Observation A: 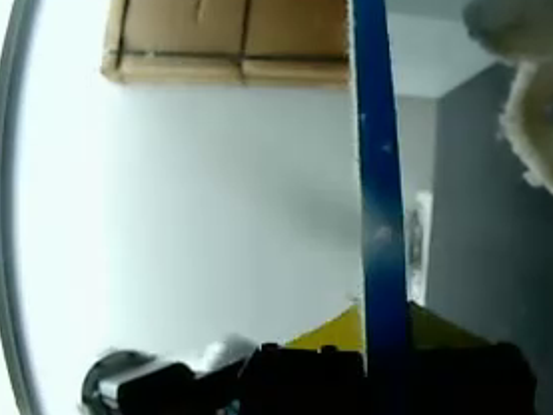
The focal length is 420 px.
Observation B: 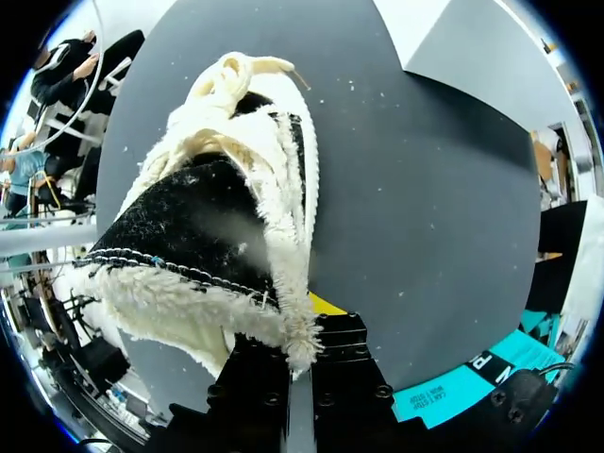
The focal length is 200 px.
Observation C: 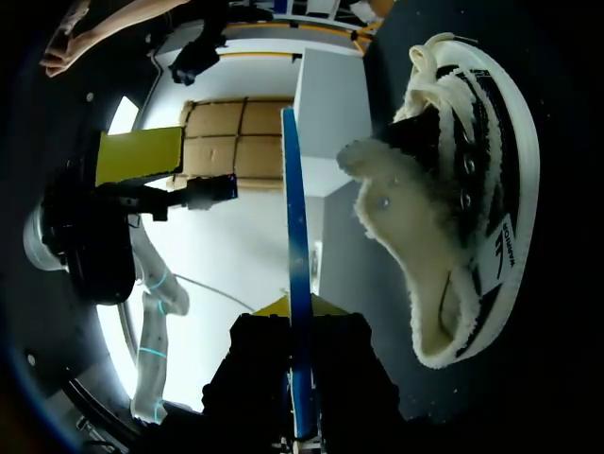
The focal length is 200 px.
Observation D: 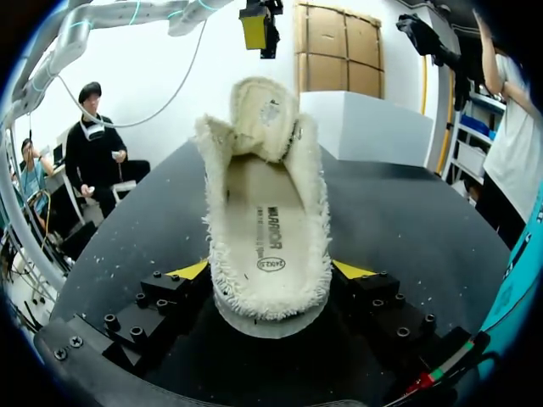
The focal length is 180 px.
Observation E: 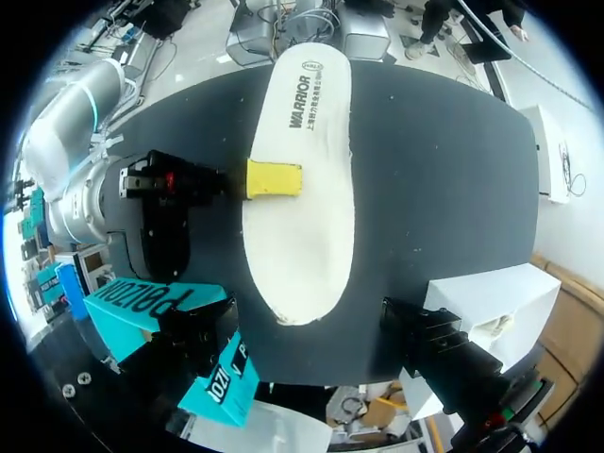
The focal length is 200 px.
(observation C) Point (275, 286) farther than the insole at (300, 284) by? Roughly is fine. Along the optical axis, point (275, 286) is offset behind the insole at (300, 284) by 1.4 metres.
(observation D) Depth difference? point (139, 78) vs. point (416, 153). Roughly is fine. The depth gap between point (416, 153) and the farther point (139, 78) is 0.7 metres.
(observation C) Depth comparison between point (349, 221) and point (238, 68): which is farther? Ranking point (349, 221) and point (238, 68) by depth, the farther comes out as point (238, 68).
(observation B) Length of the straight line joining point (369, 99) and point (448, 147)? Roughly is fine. Point (369, 99) and point (448, 147) sit about 0.1 metres from each other.
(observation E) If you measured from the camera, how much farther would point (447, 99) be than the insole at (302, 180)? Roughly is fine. With the insole at (302, 180) set to zero depth, point (447, 99) sits at 0.1 metres.
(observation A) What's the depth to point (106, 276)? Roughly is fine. Point (106, 276) has a depth from the camera of 1.7 metres.
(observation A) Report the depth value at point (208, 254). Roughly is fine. The camera sees point (208, 254) at a depth of 1.6 metres.
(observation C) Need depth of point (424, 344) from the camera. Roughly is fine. Point (424, 344) has a depth from the camera of 0.1 metres.
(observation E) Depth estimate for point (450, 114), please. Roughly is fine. The estimated depth of point (450, 114) from the camera is 0.2 metres.
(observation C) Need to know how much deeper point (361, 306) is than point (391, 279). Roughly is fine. The difference in camera distance, point (361, 306) minus point (391, 279), is 0.1 metres.
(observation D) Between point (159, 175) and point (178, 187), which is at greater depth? Seen from the camera, of point (159, 175) and point (178, 187) the further one is point (159, 175).
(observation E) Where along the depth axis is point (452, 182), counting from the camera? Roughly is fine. Measured from the camera, point (452, 182) is 0.3 metres away.
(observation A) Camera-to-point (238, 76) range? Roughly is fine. Point (238, 76) lies at roughly 1.5 metres from the camera.
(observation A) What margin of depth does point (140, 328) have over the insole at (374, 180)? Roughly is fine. The depth offset of point (140, 328) relative to the insole at (374, 180) is 1.6 metres.
